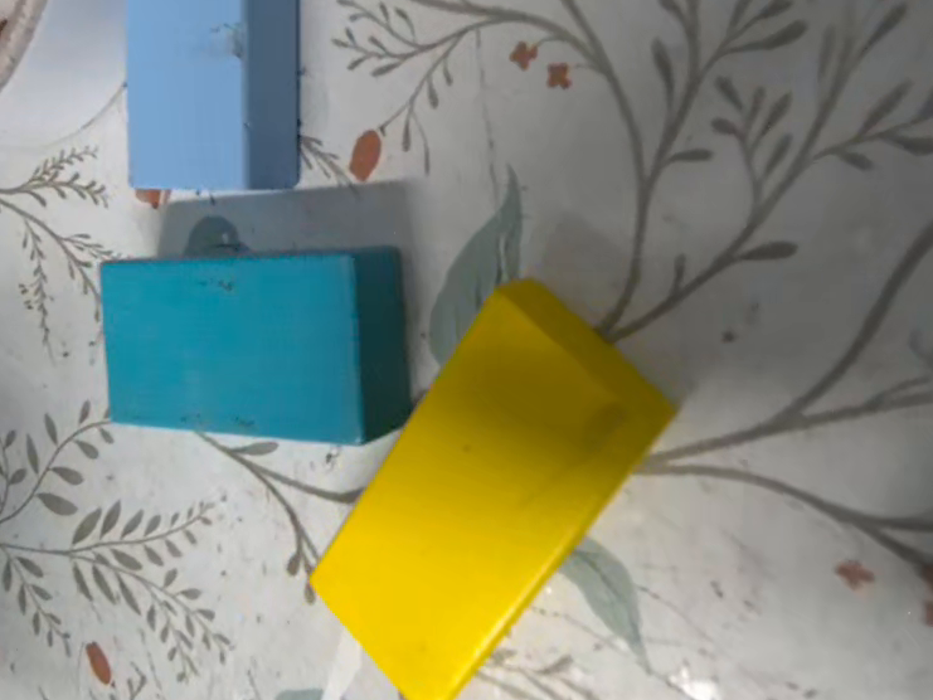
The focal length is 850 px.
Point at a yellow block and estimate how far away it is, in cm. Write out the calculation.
Location: (539, 422)
Opposite edges: (399, 438), (561, 561)
Size in pixels = √((561 - 399)² + (561 - 438)²) = 203 px
Real size ≈ 3.0 cm
Distance = focal length · real size / size in pixels = 850 · 3.0 / 203 = 12.6 cm
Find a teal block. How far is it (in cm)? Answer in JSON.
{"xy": [244, 343], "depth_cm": 14.6}
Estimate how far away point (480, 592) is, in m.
0.126
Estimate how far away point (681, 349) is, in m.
0.125
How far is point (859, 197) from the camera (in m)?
0.113
